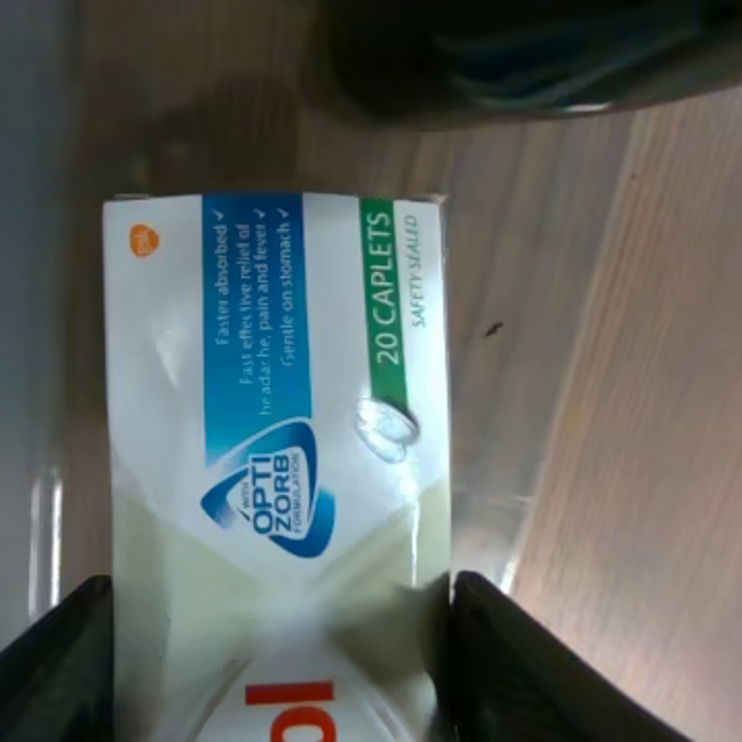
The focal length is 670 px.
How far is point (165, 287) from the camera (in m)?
0.091
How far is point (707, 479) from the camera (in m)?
0.168
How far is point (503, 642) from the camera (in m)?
0.073
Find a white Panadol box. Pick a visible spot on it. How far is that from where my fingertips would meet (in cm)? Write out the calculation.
Where the fingertips would meet: pixel (284, 609), depth: about 9.5 cm
White Panadol box: pixel (277, 378), depth: about 8.9 cm
Ahead = object depth - fingertip depth = 8.9 - 9.5 = -0.6 cm
Right of the fingertips: about -0.1 cm
Down from the fingertips: about -3.3 cm
Straight-line distance = sqrt(ahead^2 + right^2 + down^2) = sqrt((-0.6)^2 + (-0.1)^2 + (-3.3)^2) = 3.4 cm
